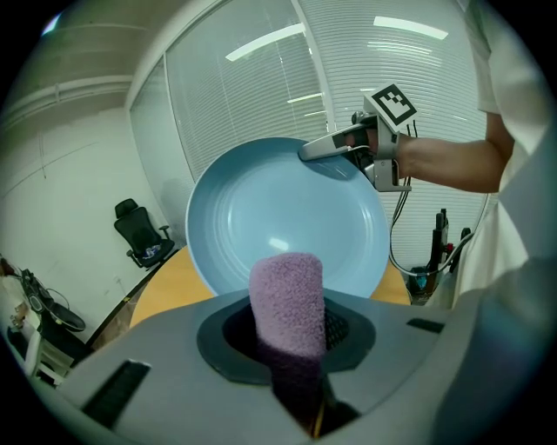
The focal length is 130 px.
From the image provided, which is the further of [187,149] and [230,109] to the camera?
[187,149]

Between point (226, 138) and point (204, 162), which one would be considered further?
point (204, 162)

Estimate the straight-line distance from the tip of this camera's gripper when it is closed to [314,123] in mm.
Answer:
728

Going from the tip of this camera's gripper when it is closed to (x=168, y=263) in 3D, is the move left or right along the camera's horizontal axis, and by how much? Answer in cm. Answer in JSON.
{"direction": "left", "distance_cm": 63.6}

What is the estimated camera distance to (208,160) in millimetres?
871

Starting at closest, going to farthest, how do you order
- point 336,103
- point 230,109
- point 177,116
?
point 336,103
point 230,109
point 177,116

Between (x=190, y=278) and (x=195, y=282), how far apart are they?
0.147 ft

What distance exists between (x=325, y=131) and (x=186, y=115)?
1.033 meters

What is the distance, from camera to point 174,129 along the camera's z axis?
0.789m

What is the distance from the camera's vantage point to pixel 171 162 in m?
0.997

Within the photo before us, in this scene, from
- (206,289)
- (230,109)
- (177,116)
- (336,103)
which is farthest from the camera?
(177,116)

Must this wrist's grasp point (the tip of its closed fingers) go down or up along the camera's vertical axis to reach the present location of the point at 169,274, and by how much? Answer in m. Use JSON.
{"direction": "down", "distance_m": 0.200}

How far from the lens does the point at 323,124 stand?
1.813ft

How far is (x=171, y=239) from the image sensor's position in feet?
6.339

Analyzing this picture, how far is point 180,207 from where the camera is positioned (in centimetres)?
130.4

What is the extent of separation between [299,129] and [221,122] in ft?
1.707

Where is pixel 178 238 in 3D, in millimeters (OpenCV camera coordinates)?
(-1645, 268, 1778)

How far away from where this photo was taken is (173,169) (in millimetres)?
1037

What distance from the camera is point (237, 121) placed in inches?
26.13

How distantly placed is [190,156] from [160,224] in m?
1.680

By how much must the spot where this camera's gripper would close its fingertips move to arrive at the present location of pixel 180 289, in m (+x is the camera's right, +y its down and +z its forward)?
(-0.405, 0.214, 0.296)

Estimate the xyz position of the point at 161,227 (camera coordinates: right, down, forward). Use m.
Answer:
(-1.748, 0.079, 1.515)

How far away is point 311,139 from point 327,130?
95 millimetres

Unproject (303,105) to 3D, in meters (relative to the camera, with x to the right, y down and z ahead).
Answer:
(0.106, -0.586, 0.530)

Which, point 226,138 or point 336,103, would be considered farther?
point 226,138

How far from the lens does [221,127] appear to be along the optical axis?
70.9 centimetres

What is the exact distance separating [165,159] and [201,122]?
26.37 inches
